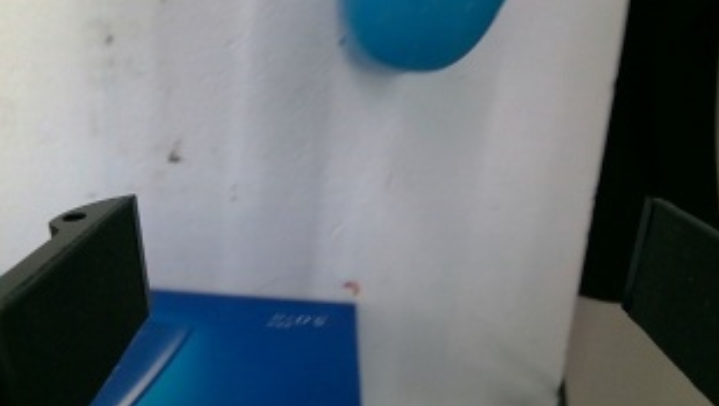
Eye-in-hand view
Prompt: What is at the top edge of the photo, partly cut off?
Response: a smooth, rounded blue object

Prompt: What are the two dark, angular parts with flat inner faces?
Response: gripper fingers

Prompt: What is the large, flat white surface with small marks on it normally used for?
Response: putting things on

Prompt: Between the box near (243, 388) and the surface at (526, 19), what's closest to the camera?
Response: The box near (243, 388)

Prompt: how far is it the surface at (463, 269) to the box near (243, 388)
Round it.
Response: 6 inches

